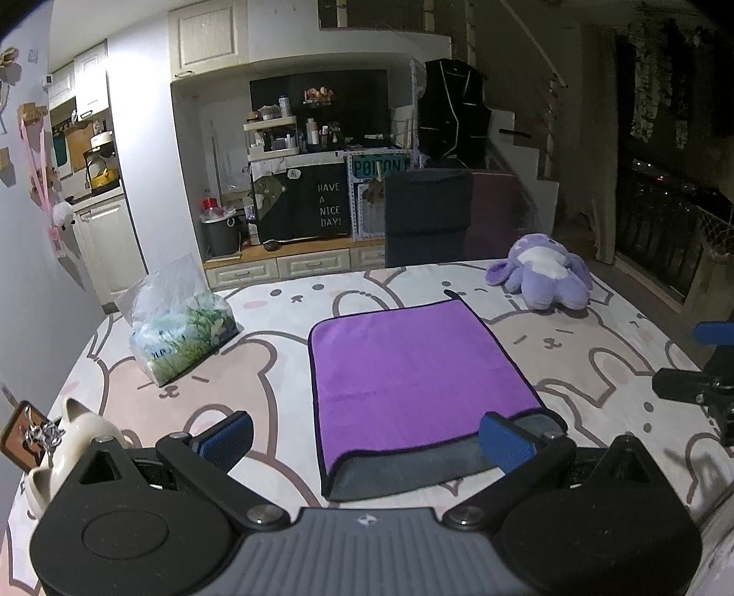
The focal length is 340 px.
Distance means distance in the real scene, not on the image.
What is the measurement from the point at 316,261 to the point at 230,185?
0.90 meters

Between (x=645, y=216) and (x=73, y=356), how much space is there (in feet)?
12.00

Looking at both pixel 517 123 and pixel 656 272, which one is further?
pixel 656 272

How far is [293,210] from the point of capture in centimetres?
207.5

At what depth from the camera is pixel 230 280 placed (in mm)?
2171

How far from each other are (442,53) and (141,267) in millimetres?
2396

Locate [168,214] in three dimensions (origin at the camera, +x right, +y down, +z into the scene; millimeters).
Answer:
(-1241, -757, 1810)

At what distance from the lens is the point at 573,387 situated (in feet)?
1.41

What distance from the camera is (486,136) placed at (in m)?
1.81

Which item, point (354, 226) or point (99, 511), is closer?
point (99, 511)

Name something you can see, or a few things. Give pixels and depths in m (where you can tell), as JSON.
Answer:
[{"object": "dark chair", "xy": [426, 215], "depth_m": 1.284}, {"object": "white cat-shaped ceramic", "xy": [69, 440]}, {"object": "purple plush toy", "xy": [542, 270], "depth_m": 0.589}, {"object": "purple towel", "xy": [413, 375], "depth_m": 0.465}]

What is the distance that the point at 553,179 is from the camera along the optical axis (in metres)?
2.14

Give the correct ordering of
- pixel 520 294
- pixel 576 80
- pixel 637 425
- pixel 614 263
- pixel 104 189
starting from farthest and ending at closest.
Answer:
1. pixel 614 263
2. pixel 576 80
3. pixel 104 189
4. pixel 520 294
5. pixel 637 425

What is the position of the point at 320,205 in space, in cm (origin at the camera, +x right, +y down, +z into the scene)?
(-28.6, -82.8, 208.0)

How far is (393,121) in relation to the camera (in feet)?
6.79

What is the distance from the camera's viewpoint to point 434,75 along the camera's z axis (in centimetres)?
155.2

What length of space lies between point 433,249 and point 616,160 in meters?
2.22

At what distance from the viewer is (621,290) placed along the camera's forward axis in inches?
82.04
